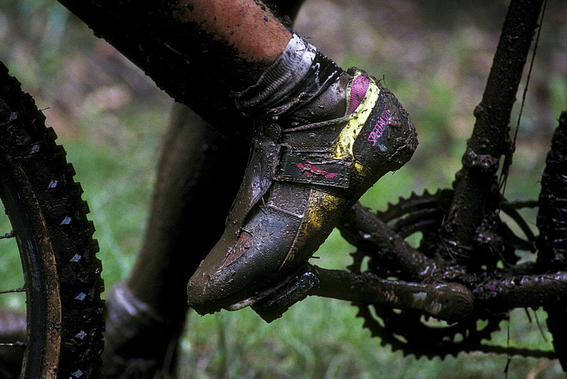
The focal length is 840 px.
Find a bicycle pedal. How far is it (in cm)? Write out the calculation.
Position in the image: (285, 297)
Opposite edges: (258, 314), (316, 276)
Apparent size = sqrt((316 - 258)**2 + (314 - 276)**2) = 69 px
Physical size ~ 6.8 cm
Depth = focal length * physical size / apparent size = 840 * 6.8 / 69 = 82.8 cm
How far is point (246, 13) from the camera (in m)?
0.767
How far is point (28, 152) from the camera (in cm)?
79.9
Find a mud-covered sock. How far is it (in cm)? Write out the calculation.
Position in the image: (297, 88)
Opposite edges: (237, 105), (349, 75)
Apparent size = sqrt((349 - 237)**2 + (105 - 75)**2) = 116 px
Physical size ~ 10.8 cm
Depth = focal length * physical size / apparent size = 840 * 10.8 / 116 = 78.2 cm
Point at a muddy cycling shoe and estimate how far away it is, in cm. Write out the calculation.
Position in the image: (300, 194)
Opposite edges: (196, 310), (392, 94)
Apparent size = sqrt((392 - 196)**2 + (310 - 94)**2) = 292 px
Physical size ~ 27.6 cm
Depth = focal length * physical size / apparent size = 840 * 27.6 / 292 = 79.4 cm
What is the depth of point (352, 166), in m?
0.793
